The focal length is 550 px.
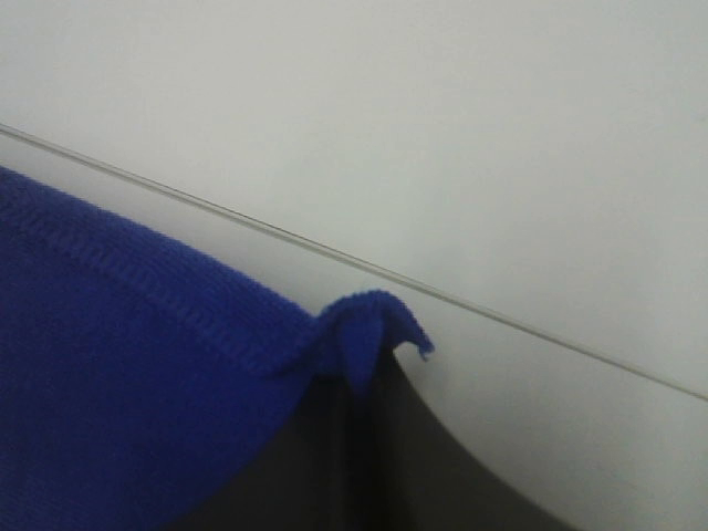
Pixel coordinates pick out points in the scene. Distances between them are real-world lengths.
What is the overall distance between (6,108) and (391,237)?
0.474 ft

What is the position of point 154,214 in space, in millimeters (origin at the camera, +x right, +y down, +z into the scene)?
(-68, -11, 188)

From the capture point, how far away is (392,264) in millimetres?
187

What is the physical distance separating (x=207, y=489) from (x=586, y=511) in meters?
0.11

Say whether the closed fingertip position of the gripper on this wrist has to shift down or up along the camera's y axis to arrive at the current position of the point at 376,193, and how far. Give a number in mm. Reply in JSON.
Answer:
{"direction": "up", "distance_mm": 50}

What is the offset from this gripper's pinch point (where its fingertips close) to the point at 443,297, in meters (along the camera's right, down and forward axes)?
(0.029, -0.014, 0.064)

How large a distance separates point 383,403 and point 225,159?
0.428 feet

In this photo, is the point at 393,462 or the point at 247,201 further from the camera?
the point at 247,201

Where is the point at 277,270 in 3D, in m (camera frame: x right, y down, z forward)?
(-0.026, 0.008, 0.184)

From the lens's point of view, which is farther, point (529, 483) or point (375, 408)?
point (529, 483)

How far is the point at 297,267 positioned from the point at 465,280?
5.7 centimetres

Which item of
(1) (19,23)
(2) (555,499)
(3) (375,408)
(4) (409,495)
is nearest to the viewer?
(4) (409,495)

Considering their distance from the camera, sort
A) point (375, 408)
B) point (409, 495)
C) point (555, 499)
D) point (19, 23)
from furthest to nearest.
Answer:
point (19, 23) > point (555, 499) > point (375, 408) > point (409, 495)

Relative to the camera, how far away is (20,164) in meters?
0.19

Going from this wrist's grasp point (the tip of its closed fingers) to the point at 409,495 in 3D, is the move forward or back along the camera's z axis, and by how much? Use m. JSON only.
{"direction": "back", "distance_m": 0.053}

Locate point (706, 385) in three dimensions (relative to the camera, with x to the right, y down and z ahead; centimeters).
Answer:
(11.2, 4.4, 17.8)

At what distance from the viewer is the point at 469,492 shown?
6.8cm

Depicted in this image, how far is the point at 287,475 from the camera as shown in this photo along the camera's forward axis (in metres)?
0.07

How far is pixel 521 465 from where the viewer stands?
0.540ft

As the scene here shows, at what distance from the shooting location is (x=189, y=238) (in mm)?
186

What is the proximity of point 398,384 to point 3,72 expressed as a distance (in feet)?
0.64

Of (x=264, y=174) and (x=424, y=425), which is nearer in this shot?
(x=424, y=425)

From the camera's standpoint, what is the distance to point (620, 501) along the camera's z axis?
163mm

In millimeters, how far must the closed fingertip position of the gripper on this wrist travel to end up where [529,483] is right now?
76

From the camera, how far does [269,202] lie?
192 mm

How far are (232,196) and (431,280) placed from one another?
0.244ft

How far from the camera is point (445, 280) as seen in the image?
0.19 meters
